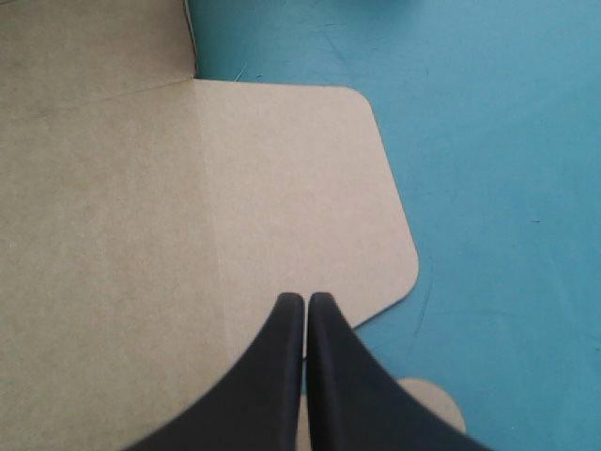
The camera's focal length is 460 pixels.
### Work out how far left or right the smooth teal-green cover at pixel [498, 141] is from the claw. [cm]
10.6 centimetres right

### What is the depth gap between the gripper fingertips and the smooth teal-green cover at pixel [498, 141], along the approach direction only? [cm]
14.8 centimetres

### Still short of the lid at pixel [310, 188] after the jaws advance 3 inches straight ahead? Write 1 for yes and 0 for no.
1

